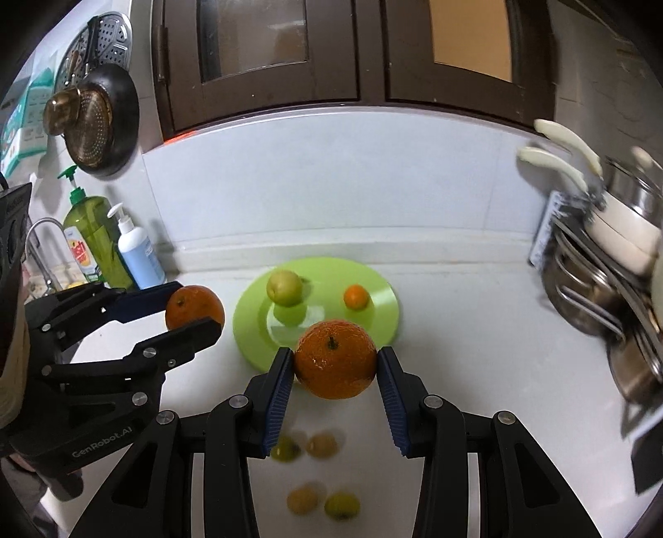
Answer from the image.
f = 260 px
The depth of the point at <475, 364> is 272 millimeters.
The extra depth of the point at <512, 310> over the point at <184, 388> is 69 millimeters.
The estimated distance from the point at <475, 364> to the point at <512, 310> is 136 millimeters.
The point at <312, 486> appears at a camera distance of 184 millimeters.
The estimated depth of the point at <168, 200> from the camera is 371 millimeters.
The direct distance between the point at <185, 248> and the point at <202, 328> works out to 391 millimeters.
